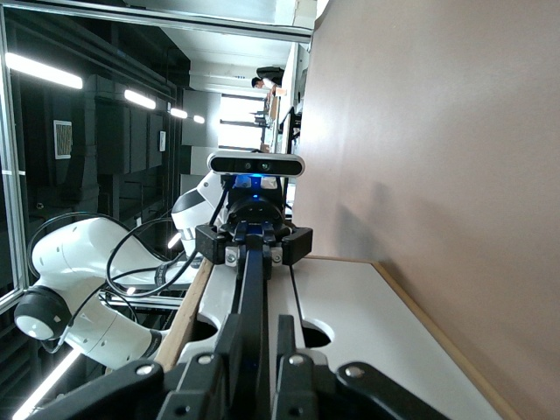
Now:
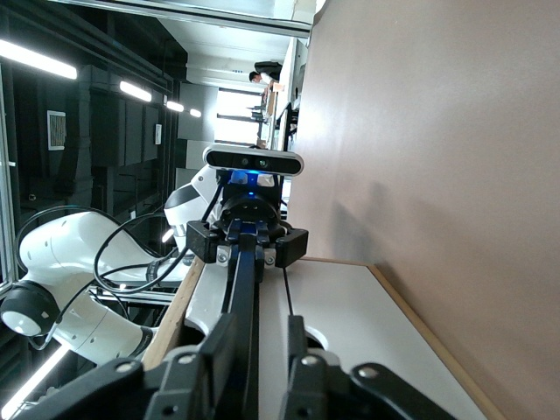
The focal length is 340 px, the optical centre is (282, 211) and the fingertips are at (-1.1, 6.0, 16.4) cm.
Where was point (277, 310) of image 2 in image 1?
[285, 306]
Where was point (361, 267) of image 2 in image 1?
[366, 264]
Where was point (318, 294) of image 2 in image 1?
[324, 290]
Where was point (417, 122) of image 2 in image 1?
[417, 122]
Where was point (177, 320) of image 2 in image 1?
[190, 314]
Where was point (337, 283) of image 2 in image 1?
[342, 279]
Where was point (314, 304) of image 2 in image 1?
[320, 300]
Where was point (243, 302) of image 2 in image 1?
[253, 299]
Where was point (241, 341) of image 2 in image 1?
[251, 337]
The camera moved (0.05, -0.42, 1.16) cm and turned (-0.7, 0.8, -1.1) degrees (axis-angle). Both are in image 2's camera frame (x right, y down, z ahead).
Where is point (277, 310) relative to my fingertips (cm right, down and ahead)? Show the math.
In image 1: (285, 306)
Lens distortion: small
Corrected for the turn = (285, 306) rotated by (0.7, -0.8, 1.1) degrees = (278, 302)
Disparity in y = 302 - 310 = -8 px, too small to triangulate
Depth by eye: about 27.0 cm
Right of the camera = (x - centre x) * depth / focal length = (277 - 282) * 27.0 / 340 = -0.4 cm
Down from the camera = (y - centre y) * depth / focal length = (310 - 211) * 27.0 / 340 = 7.9 cm
From the fingertips = (right, down, depth) - fingertips = (-0.4, 7.9, 27.0) - (-1.1, 6.0, 16.4) = (0.7, 1.9, 10.6) cm
Would the fingertips close on that exact spot? no
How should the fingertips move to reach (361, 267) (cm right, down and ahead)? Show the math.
In image 1: (366, 264)
Lens distortion: small
Corrected for the turn = (366, 264) rotated by (0.7, -0.8, 1.1) degrees = (360, 261)
Disparity in y = 261 - 267 = -6 px, too small to triangulate
Depth by eye: about 38.9 cm
Right of the camera = (x - centre x) * depth / focal length = (361 - 282) * 38.9 / 340 = 9.0 cm
Down from the camera = (y - centre y) * depth / focal length = (267 - 211) * 38.9 / 340 = 6.4 cm
From the fingertips = (right, down, depth) - fingertips = (9.0, 6.4, 38.9) - (-1.1, 6.0, 16.4) = (10.1, 0.4, 22.5) cm
Would the fingertips close on that exact spot? no
